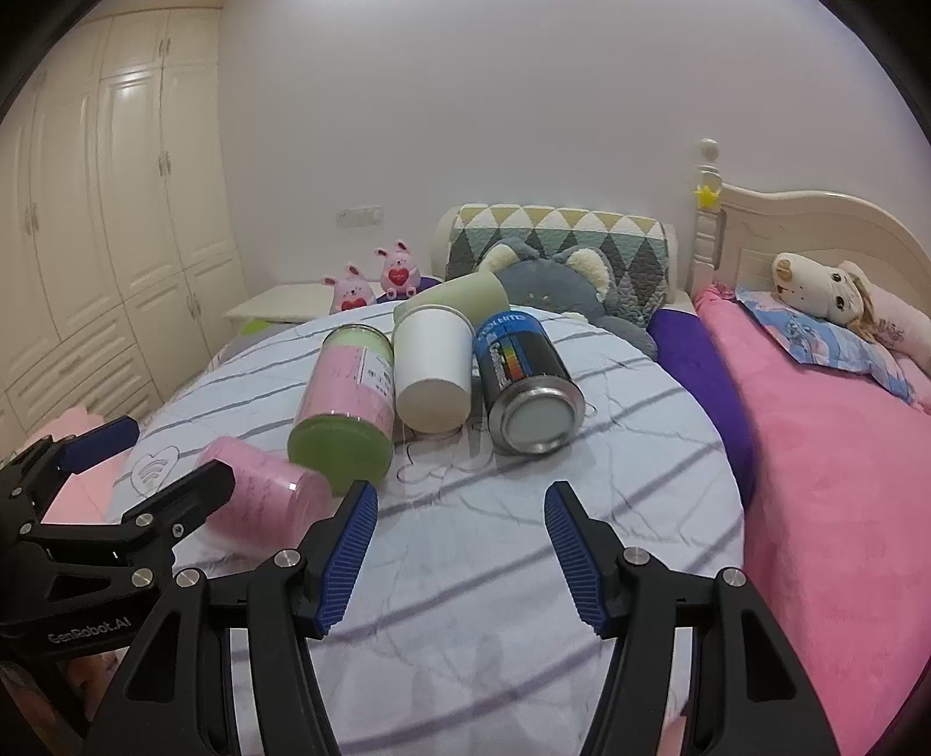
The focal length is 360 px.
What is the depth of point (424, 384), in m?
0.240
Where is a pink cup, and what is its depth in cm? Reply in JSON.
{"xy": [276, 499], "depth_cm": 15.4}
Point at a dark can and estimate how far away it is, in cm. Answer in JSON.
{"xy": [535, 405], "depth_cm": 21.5}
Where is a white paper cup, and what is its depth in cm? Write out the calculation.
Position in the image: (434, 337)
Endpoints: (394, 368), (471, 368)
Apparent span = 471 - 394 = 77 px
True span ≈ 5.6 cm
Distance = focal length · true span / apparent span = 360 · 5.6 / 77 = 26.2 cm
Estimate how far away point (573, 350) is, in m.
0.350
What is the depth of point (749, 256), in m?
0.796
